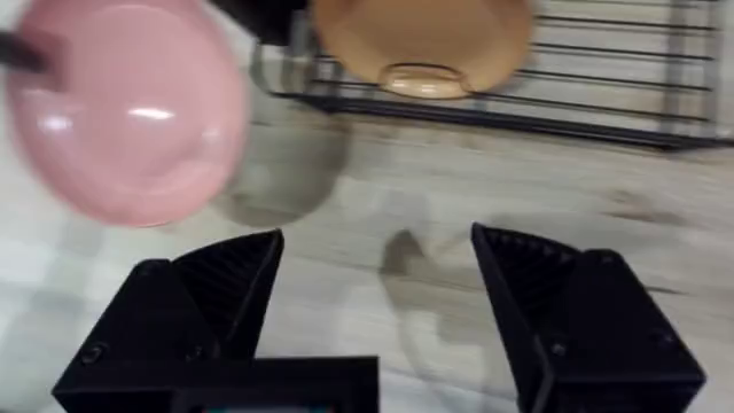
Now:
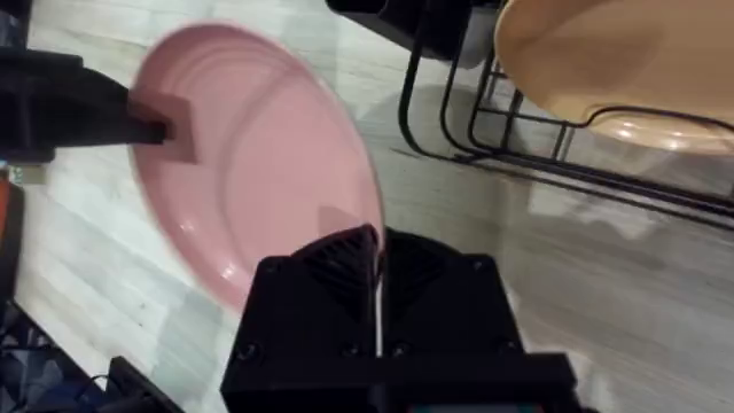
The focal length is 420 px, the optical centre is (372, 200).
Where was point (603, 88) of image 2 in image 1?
[387, 53]
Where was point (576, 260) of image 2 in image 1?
[389, 179]
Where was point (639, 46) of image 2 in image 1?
[399, 20]
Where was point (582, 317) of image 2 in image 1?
[397, 217]
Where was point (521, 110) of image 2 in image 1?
[341, 80]
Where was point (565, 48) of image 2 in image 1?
[360, 24]
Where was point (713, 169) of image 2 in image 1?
[457, 106]
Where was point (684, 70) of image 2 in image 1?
[425, 35]
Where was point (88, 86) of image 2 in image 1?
out of view
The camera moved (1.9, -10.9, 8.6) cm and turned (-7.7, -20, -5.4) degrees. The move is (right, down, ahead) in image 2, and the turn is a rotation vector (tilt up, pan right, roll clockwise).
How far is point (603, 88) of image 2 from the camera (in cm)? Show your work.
In image 1: (387, 53)
Lens distortion: small
With the camera's turn undone = (387, 53) rotated by (7.7, 20, 5.4) degrees = (568, -21)
Shift in y = -21 - 88 = -109 px
Pixels from centre = -21 - 200 = -221 px
Depth = (focal length * move down - pixels from centre * move ahead) / shift = (420 * (-10.9) - (-221) * 8.6) / (-109) = (-4578 - (-1900.6)) / (-109) = -2677.4 / (-109) = 24.6 cm
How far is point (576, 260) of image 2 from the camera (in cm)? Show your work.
In image 1: (389, 179)
Lens distortion: small
With the camera's turn undone = (389, 179) rotated by (7.7, 20, 5.4) degrees = (551, 126)
Shift in y = 126 - 260 = -134 px
Pixels from centre = 126 - 200 = -74 px
Depth = (focal length * move down - pixels from centre * move ahead) / shift = (420 * (-10.9) - (-74) * 8.6) / (-134) = (-4578 - (-636.4)) / (-134) = -3941.6 / (-134) = 29.4 cm
